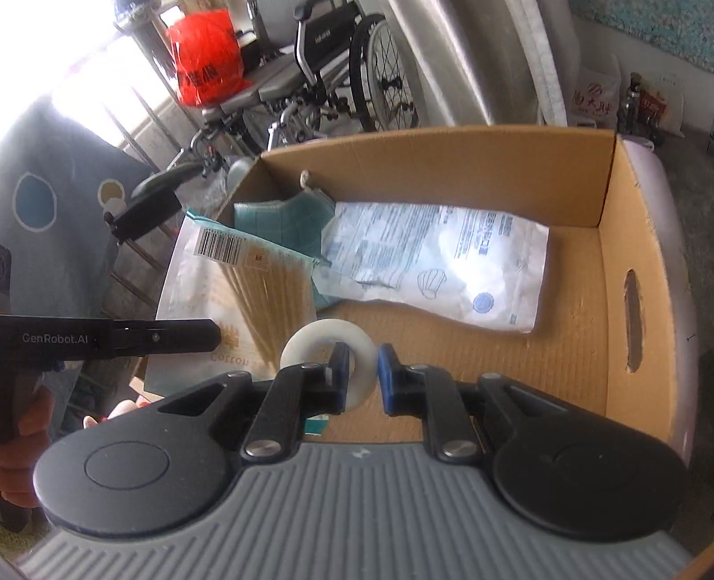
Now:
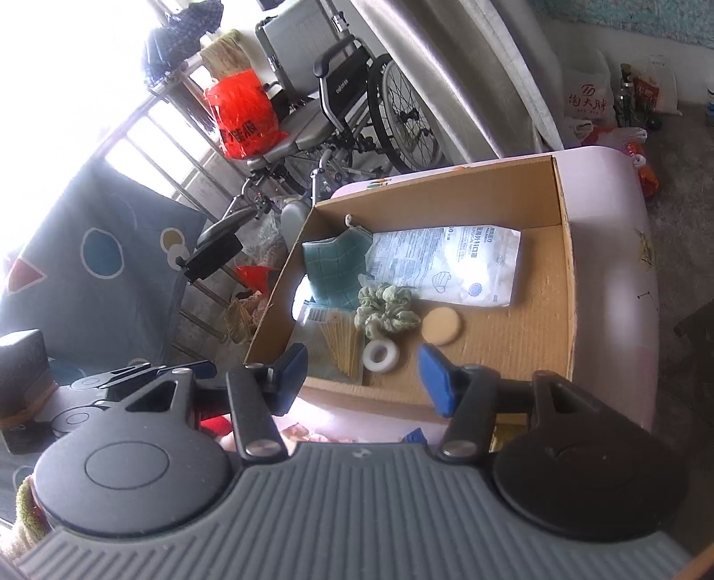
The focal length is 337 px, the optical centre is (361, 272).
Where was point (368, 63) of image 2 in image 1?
[357, 19]
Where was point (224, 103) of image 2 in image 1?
[186, 41]
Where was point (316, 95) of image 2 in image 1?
[291, 48]
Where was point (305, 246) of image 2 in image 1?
[237, 207]
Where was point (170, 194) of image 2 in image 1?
[118, 143]
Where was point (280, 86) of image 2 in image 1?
[254, 35]
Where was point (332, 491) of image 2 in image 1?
on the gripper
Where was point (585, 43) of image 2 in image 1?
[597, 44]
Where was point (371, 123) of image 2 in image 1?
[348, 84]
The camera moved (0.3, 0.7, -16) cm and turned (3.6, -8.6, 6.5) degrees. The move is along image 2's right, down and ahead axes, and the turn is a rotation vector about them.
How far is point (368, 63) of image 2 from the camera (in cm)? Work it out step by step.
Match in image 1: (357, 19)
Lens distortion: too large to triangulate
Estimated depth ≈ 112.9 cm
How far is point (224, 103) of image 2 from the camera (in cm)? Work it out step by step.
Match in image 1: (186, 41)
Lens distortion: too large to triangulate
Estimated depth ≈ 101.7 cm
